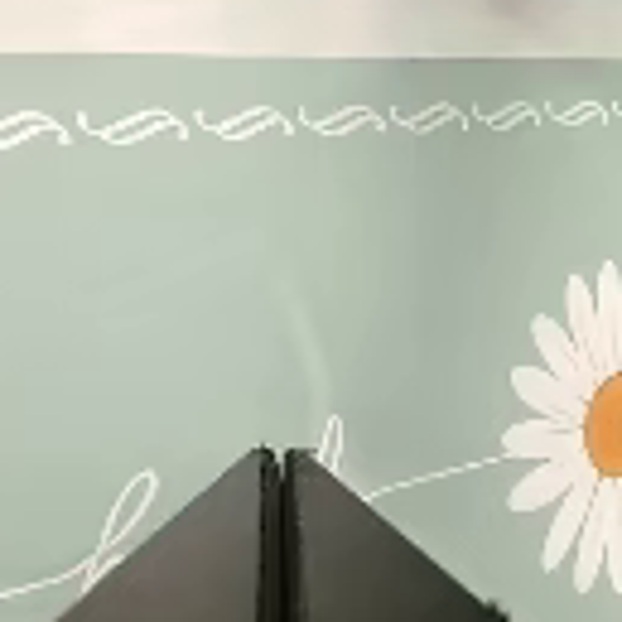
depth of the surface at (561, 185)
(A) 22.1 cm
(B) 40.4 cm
B
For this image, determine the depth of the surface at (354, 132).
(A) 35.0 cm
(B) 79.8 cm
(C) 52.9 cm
A
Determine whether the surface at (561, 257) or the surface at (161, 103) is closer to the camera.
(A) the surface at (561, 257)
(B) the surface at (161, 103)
B
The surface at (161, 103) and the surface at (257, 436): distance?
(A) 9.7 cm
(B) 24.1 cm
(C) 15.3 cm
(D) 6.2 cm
A
